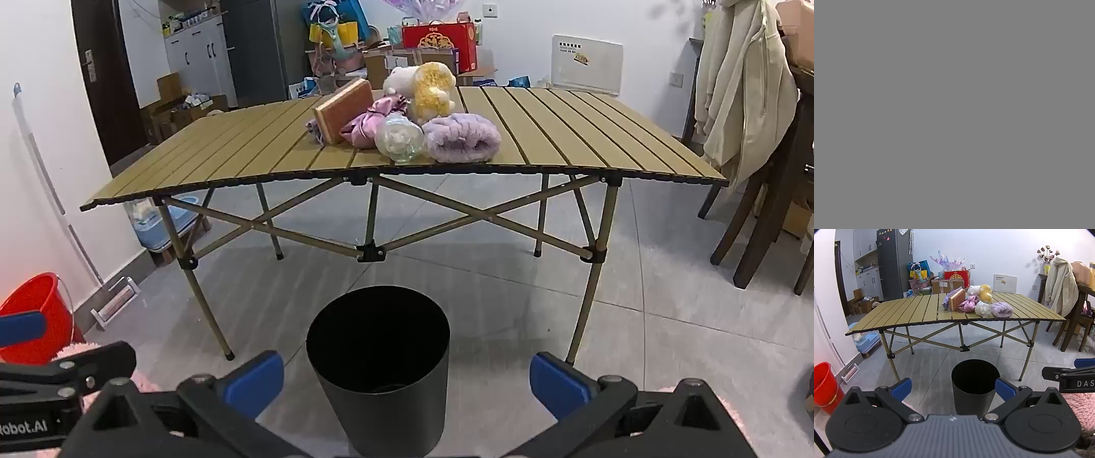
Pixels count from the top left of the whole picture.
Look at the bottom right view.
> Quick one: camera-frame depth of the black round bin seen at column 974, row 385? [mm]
754 millimeters or so.
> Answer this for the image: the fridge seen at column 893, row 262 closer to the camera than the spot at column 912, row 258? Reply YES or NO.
YES
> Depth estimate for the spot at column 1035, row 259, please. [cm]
It's 165.6 centimeters away.
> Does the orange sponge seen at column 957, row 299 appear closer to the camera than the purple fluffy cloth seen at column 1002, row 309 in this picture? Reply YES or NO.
NO
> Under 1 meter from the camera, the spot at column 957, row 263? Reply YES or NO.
NO
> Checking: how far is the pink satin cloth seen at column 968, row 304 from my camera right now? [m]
It's 0.551 meters away.
